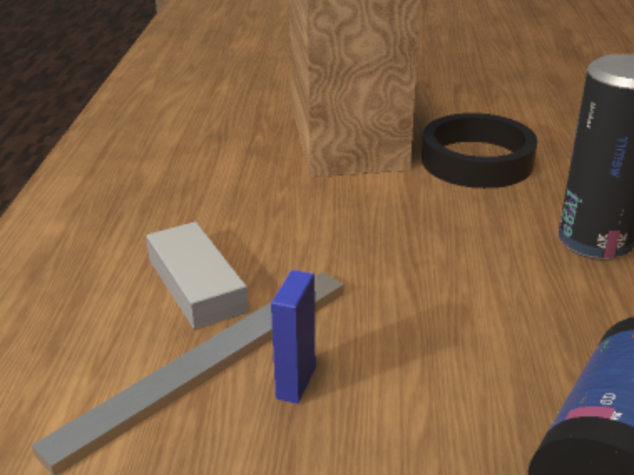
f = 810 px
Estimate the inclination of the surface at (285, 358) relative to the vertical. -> About 0 degrees
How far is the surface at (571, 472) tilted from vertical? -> About 0 degrees
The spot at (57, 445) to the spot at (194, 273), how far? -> About 14 centimeters
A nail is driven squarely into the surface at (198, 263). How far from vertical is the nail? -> About 0 degrees
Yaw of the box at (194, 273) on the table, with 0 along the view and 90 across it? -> About 28 degrees
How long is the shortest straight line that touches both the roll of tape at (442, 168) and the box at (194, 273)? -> About 21 centimeters
